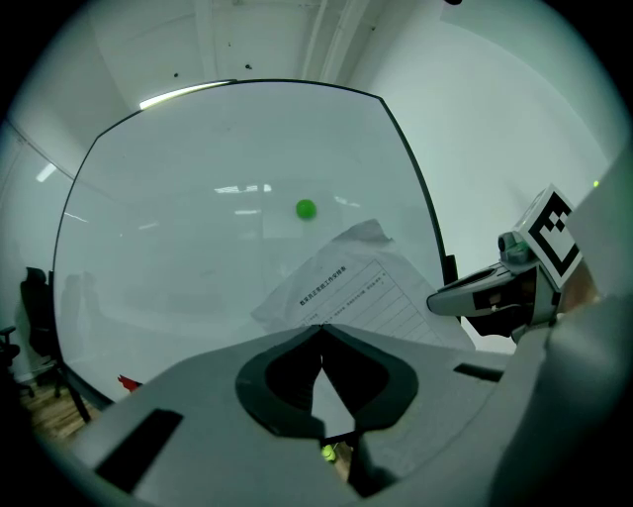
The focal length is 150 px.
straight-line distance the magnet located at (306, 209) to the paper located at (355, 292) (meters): 0.145
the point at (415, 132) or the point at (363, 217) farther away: point at (415, 132)
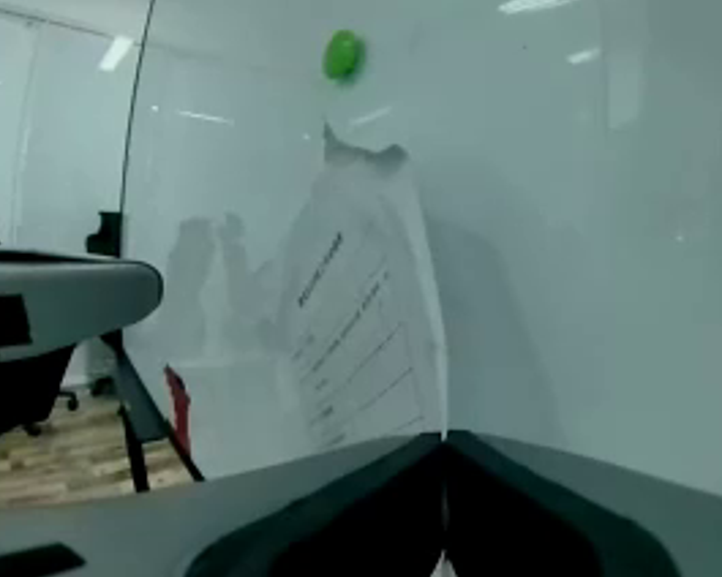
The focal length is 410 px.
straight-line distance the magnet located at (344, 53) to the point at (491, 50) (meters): 0.097
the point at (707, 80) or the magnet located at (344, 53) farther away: magnet located at (344, 53)
